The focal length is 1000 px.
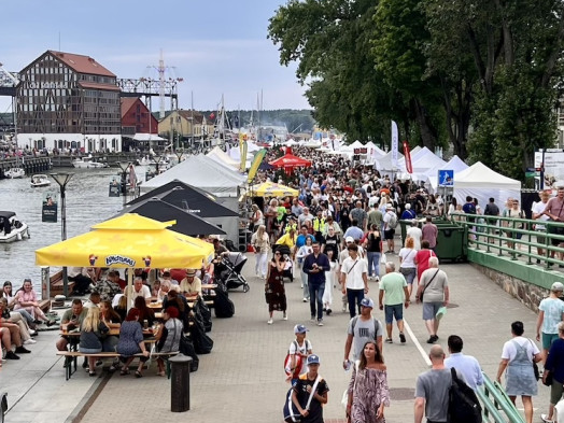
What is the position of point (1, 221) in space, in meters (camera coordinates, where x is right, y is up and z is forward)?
(-16.85, -0.58, 60.65)

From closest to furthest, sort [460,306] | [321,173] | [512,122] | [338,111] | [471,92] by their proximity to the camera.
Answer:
1. [460,306]
2. [512,122]
3. [471,92]
4. [321,173]
5. [338,111]

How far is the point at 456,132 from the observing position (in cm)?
6036

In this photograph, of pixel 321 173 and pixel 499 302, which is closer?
pixel 499 302

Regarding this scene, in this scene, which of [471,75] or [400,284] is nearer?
[400,284]

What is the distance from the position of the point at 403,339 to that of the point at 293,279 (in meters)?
9.00

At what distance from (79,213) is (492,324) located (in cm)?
6502

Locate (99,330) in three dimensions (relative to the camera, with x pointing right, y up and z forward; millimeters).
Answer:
(-2838, -1859, 15667)

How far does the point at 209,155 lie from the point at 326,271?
72.4 ft

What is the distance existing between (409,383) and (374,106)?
139 feet

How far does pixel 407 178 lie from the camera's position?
42112 millimetres

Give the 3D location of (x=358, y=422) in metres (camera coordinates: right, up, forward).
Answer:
(0.76, -2.10, 9.94)

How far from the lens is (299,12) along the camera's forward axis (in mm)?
57072

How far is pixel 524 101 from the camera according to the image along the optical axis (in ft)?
121

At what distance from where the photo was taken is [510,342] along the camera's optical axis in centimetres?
1098

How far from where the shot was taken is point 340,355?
16.4 metres

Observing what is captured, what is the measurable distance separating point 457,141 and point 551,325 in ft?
132

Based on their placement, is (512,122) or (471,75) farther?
(471,75)

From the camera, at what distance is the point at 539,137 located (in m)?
37.8

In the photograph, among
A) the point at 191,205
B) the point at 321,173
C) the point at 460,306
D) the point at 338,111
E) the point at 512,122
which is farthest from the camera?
the point at 338,111

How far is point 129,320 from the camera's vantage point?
1572cm

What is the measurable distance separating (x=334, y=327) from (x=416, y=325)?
155 cm

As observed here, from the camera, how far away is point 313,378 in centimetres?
1030
